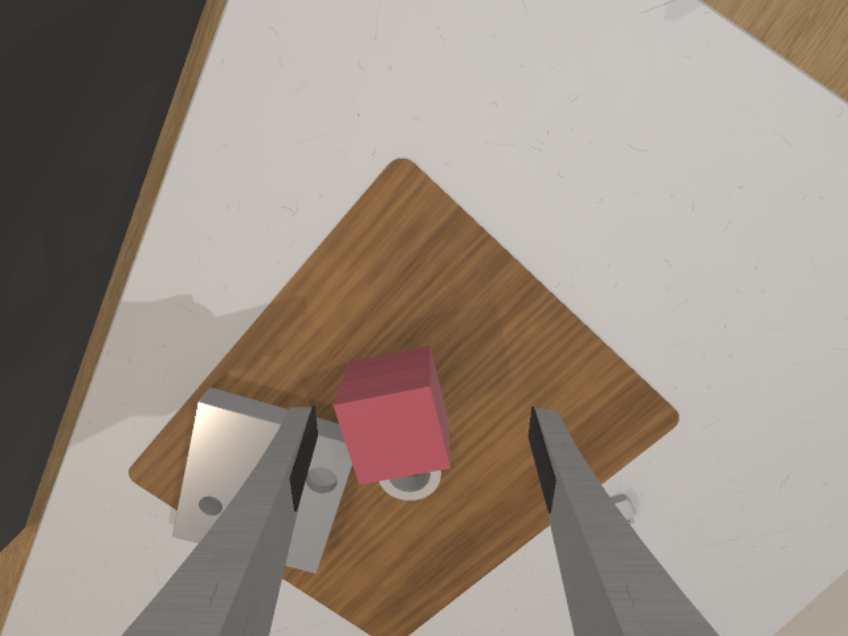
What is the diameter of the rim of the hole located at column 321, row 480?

About 24 mm.

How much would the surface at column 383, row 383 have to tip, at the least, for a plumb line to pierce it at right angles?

About 90°.

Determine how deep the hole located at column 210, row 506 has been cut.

About 15 mm.

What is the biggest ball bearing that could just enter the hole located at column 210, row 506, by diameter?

About 18 mm.

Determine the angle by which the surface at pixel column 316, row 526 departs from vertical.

About 90°.

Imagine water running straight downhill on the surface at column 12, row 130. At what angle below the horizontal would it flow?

About 90°.

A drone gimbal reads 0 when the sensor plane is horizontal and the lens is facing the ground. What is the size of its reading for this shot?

About 21°.

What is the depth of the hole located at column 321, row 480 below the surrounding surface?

About 8 mm.

